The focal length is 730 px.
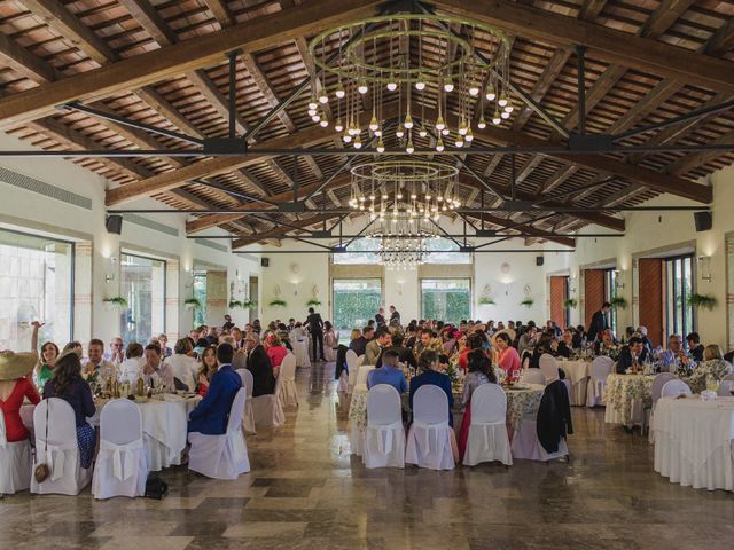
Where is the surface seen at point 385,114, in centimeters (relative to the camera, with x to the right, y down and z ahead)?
(34, -288, 1300)

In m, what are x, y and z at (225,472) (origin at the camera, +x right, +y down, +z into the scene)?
(-1.26, 1.76, 6.48)

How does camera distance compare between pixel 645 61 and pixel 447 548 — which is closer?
pixel 447 548

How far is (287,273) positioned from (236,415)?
19625 mm

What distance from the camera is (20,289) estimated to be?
10.5 m

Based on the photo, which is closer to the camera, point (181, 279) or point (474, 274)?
point (181, 279)

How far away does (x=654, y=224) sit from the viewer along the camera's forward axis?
14.9 m

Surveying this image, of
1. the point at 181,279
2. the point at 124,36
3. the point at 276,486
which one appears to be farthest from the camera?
the point at 181,279

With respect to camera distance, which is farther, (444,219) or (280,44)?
(444,219)

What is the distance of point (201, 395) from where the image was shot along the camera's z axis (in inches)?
290

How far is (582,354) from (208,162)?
6.94 m

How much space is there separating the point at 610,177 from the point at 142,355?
874cm

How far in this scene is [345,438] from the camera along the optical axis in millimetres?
8359

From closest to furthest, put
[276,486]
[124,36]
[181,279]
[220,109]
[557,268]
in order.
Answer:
[276,486]
[124,36]
[220,109]
[181,279]
[557,268]

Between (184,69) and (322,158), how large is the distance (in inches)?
335

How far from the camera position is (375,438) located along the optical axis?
684 cm

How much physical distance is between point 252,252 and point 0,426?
58.7 feet

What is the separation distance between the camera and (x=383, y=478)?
21.2ft

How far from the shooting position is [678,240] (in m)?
13.4

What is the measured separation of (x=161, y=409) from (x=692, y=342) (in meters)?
7.70

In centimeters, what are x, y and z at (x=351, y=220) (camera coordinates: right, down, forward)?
(-54, -189, 2523)

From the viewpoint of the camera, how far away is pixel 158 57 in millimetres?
7637

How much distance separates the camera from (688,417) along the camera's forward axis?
20.2ft
